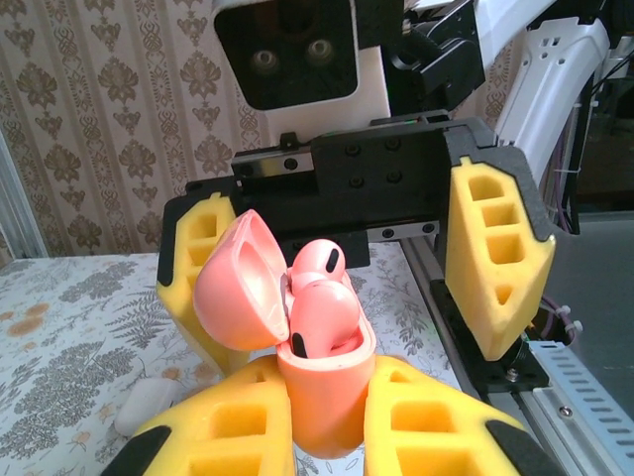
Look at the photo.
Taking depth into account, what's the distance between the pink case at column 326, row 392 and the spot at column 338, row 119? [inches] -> 4.8 in.
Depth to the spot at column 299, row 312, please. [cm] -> 8.1 cm.
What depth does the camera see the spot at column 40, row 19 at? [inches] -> 23.8 in.
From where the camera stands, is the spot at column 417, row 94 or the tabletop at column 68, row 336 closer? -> The spot at column 417, row 94.
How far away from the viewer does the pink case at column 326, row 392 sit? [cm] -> 7.4 cm.
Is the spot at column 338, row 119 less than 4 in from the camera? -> No.
